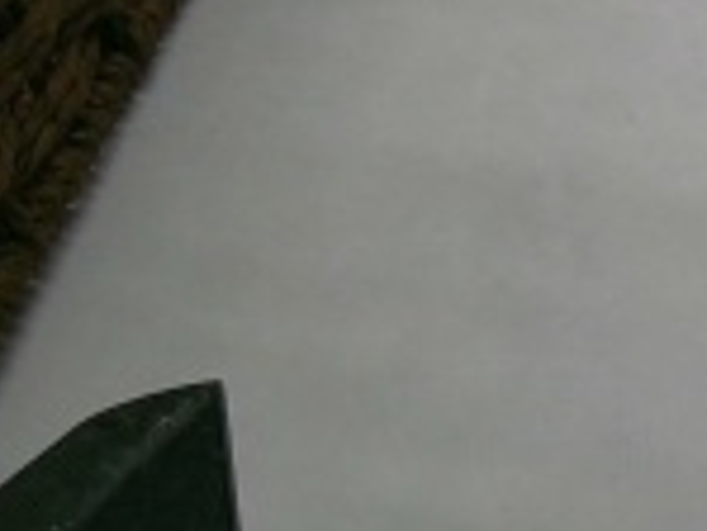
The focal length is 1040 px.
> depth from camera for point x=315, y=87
21.3 centimeters
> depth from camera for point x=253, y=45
22.4 centimeters
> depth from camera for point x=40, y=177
19.1 centimeters
